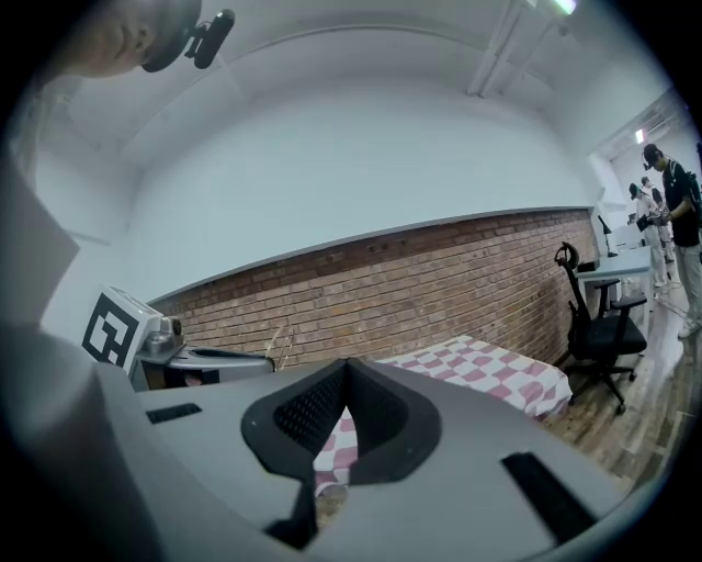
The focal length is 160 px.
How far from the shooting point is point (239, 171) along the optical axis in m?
0.867

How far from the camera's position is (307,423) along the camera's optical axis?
0.216ft

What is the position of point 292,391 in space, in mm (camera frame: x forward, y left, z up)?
(64, 27, -50)

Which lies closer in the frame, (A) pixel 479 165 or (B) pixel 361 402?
(B) pixel 361 402

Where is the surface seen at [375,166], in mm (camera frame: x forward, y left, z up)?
(833, -133, 642)

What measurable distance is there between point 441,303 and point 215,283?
4.784 ft

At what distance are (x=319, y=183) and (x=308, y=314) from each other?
0.732 metres

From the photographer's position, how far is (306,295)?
0.919 meters

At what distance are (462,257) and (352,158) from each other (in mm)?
882

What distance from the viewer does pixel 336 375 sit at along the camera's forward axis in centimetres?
9.1

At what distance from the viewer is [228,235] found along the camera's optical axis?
2.727 feet

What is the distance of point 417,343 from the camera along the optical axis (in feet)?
2.840

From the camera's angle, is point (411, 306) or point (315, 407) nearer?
point (315, 407)

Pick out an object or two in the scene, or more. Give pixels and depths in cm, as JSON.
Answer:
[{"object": "checked table", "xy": [493, 373], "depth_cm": 43.0}]

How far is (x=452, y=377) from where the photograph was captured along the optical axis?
1.692 ft

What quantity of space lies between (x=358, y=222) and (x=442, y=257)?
0.540 meters

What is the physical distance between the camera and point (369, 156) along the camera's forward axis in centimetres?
84.0

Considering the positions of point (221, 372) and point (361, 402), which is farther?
point (221, 372)
